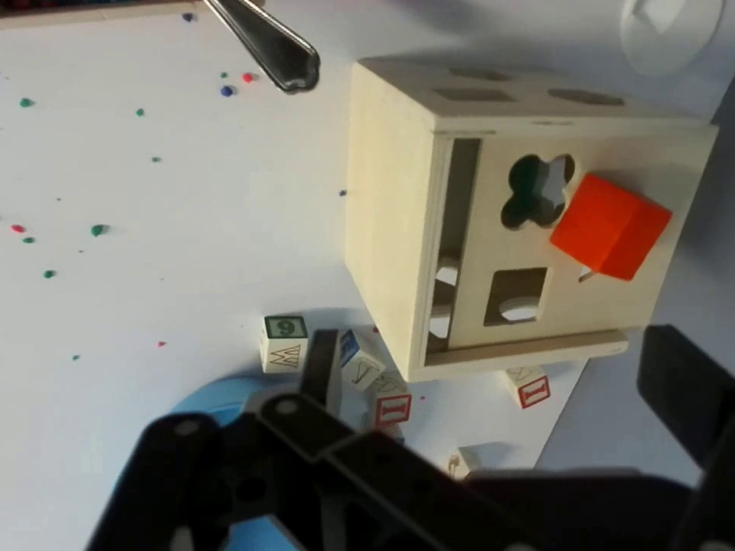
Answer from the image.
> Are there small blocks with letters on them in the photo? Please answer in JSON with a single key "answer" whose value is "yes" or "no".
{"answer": "yes"}
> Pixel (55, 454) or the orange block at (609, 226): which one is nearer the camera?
orange block at (609, 226)
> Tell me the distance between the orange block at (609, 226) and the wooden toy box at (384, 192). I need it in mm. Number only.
116
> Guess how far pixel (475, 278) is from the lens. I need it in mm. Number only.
284
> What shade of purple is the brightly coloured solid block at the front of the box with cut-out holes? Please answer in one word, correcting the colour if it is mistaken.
Orange
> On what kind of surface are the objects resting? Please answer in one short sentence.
The objects are resting on a flat, white surface.
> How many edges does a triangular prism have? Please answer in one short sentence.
A triangular prism has nine edges.
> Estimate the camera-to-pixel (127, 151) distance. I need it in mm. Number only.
335
